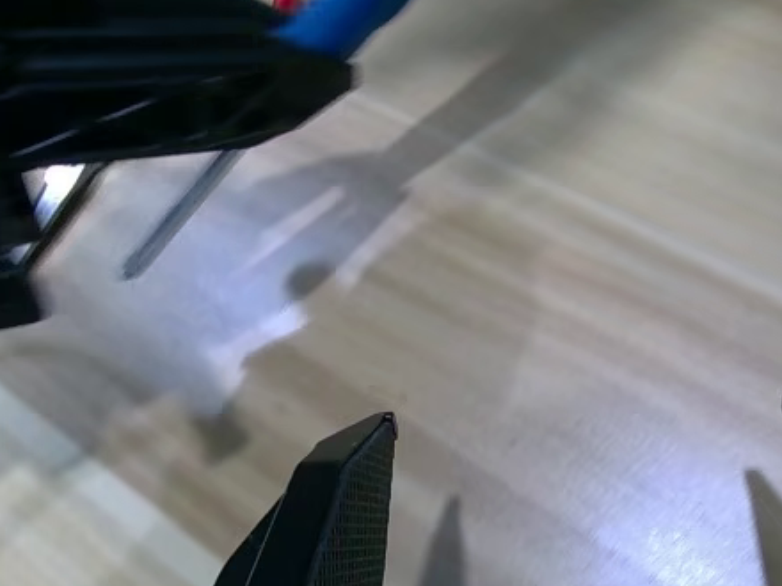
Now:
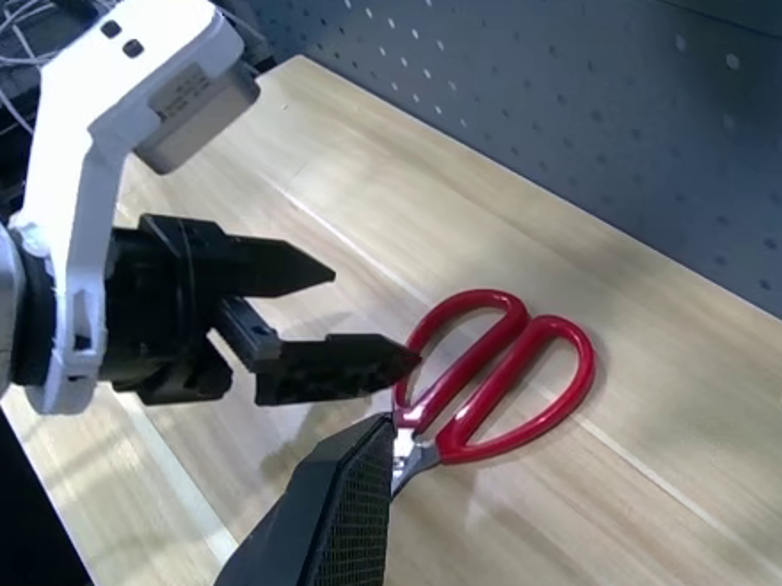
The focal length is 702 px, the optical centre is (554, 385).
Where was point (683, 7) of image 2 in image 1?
out of view
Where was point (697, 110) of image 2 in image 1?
out of view
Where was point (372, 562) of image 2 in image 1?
on the gripper
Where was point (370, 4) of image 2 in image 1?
out of view
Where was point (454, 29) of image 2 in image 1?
out of view
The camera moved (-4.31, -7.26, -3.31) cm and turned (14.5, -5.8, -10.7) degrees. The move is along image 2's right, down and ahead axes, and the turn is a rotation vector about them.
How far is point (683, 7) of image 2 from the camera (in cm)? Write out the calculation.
Same point in image 1: out of view, so can't triangulate
Depth by eye ≈ 23.1 cm
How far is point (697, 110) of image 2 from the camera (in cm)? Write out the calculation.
Same point in image 1: out of view, so can't triangulate
Depth by eye ≈ 25.7 cm
